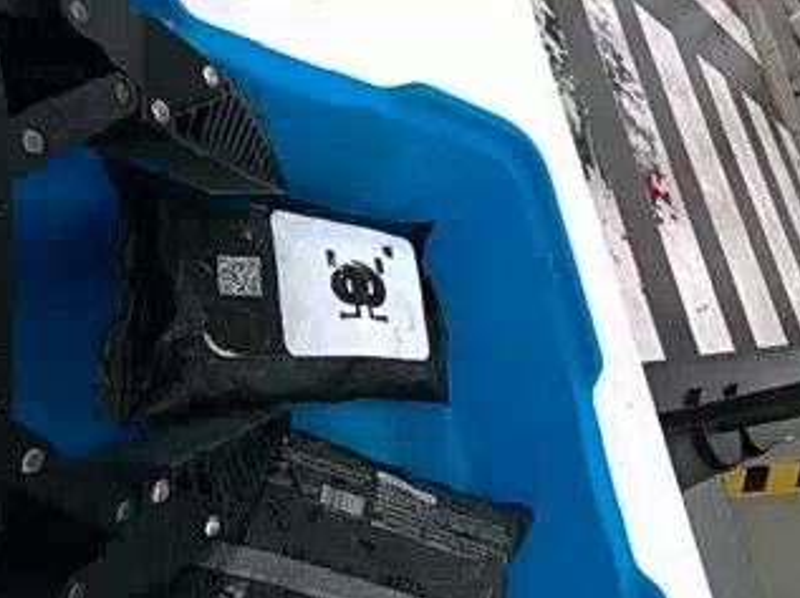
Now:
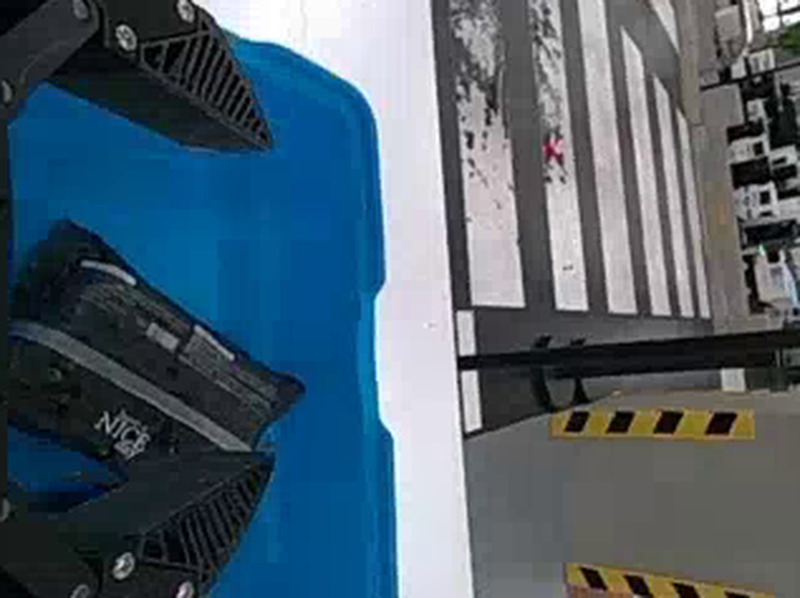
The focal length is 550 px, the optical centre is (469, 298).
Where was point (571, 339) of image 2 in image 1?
[722, 386]
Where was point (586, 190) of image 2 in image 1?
[701, 223]
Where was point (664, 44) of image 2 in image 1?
[744, 59]
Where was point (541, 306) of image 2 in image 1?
[682, 355]
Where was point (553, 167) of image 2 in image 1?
[661, 207]
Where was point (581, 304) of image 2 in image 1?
[725, 345]
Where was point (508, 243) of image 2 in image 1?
[634, 296]
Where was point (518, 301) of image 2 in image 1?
[657, 354]
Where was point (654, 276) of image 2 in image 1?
[798, 298]
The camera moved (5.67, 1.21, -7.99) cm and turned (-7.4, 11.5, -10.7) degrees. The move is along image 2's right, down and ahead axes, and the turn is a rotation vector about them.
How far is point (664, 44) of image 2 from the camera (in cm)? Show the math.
Match in image 1: (744, 59)
Lens distortion: small
With the camera's turn undone = (744, 59) rotated by (7.4, -11.5, 10.7) degrees = (673, 40)
Parallax in x = 673 − 664 = 9 px, too small to triangulate
Depth by eye ≈ 533.2 cm
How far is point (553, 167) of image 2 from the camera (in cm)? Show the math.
Match in image 1: (661, 207)
Lens distortion: small
With the camera's turn undone = (661, 207) rotated by (7.4, -11.5, 10.7) degrees = (567, 166)
Parallax in x = 567 − 553 = 14 px
Pixels from centre = 567 − 469 = 98 px
Depth = (focal length × move right − pixels from centre × move ahead) / parallax = (550 × 5.67 − 98 × (-7.99)) / 14 = (3118.5 − (-783.02)) / 14 = 3901.52 / 14 = 278.7 cm
